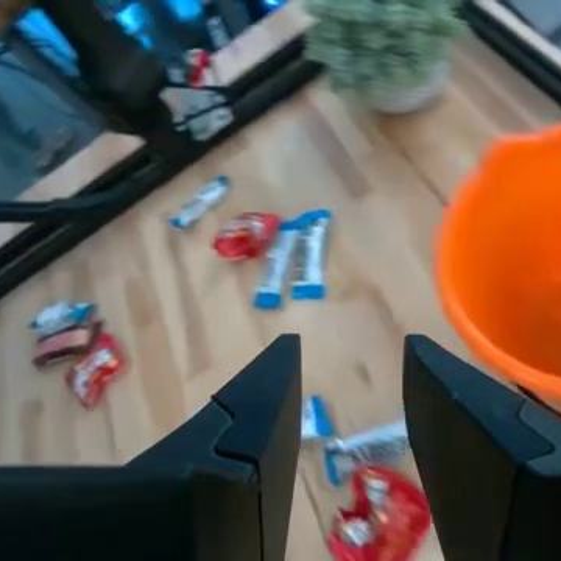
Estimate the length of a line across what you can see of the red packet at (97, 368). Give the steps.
Physical size ≈ 6.6 cm
Endpoints: (75, 395), (117, 346)
Size in pixels = √((117 − 75)² + (395 − 346)²) = 65 px
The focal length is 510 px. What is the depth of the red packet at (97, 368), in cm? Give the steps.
Distance = focal length × physical size / size in pixels = 510 × 6.6 / 65 = 51.8 cm
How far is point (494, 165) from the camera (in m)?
0.310
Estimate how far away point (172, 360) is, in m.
0.524
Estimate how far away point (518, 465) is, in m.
0.061
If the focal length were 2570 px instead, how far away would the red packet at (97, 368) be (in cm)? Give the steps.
Distance = focal length × physical size / size in pixels = 2570 × 6.6 / 65 = 261.0 cm
